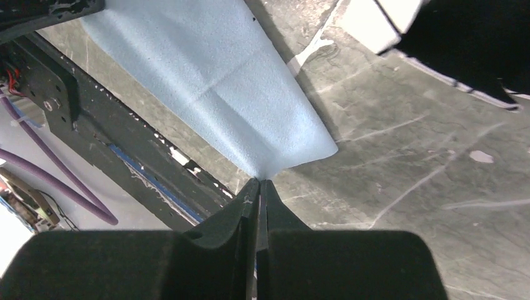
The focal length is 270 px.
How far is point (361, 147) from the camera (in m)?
0.135
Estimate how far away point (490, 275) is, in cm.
13.9
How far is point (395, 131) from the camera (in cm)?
12.2
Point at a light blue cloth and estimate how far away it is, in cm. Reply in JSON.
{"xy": [192, 46], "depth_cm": 12.2}
